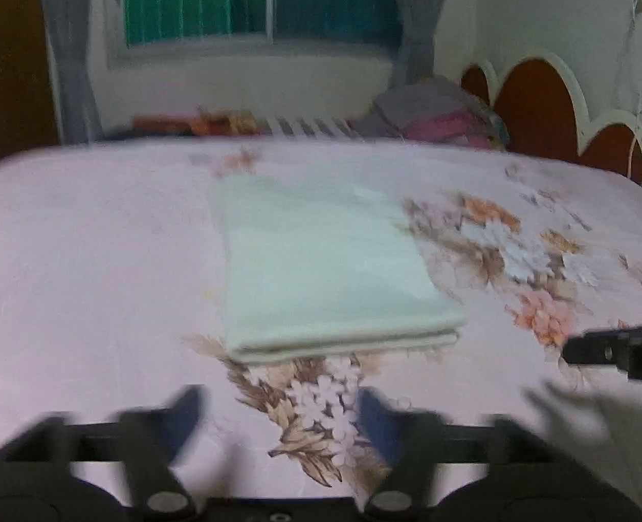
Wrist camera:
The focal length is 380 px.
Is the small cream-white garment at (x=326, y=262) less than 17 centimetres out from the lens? no
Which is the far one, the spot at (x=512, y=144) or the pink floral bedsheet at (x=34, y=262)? the spot at (x=512, y=144)
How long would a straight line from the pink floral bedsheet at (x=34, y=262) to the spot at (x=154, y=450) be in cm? approximately 36.4 centimetres
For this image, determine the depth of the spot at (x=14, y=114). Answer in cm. approximately 155.2 centimetres
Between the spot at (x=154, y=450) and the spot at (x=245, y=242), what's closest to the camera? the spot at (x=154, y=450)
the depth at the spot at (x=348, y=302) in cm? approximately 28.4 centimetres
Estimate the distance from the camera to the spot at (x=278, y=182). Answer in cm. approximately 51.7 centimetres
